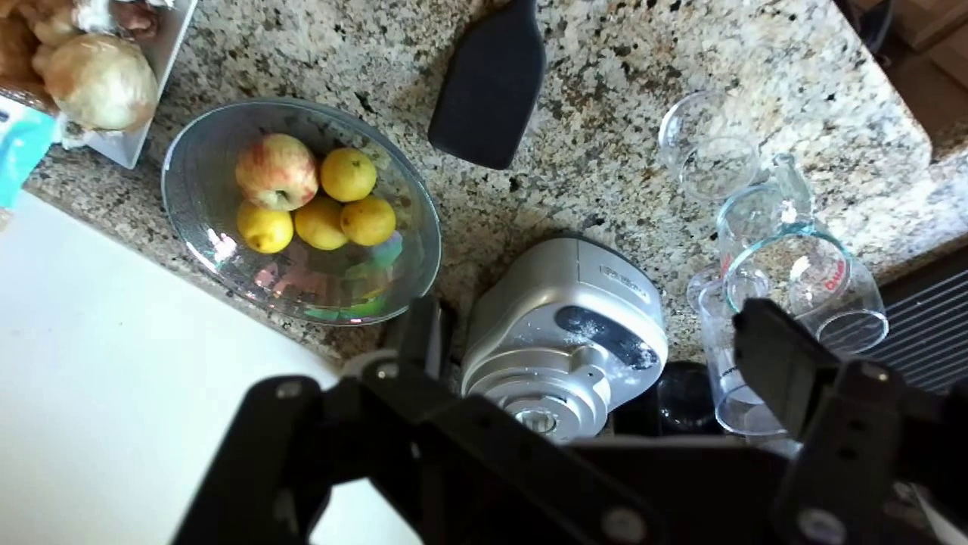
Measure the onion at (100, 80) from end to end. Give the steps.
Real span ≈ 8.7 cm
Edges: (100, 35), (100, 129)
Span in the image = 129 - 35 = 94 px
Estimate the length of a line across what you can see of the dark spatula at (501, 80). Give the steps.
Real span ≈ 9.1 cm
Edges: (450, 64), (537, 92)
Span in the image = √((537 - 450)² + (92 - 64)²) = 91 px
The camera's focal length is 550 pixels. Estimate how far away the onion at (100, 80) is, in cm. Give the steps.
Distance from the camera = focal length × real span / span in the image = 550 × 8.7 / 94 = 50.9 cm
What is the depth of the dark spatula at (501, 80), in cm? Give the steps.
Distance from the camera = focal length × real span / span in the image = 550 × 9.1 / 91 = 55.0 cm
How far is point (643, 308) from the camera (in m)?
0.632
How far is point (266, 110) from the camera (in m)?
0.543
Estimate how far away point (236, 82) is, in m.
0.599
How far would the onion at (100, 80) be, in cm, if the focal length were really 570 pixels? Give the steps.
Distance from the camera = focal length × real span / span in the image = 570 × 8.7 / 94 = 52.8 cm
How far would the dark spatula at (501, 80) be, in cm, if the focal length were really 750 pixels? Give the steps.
Distance from the camera = focal length × real span / span in the image = 750 × 9.1 / 91 = 75.0 cm
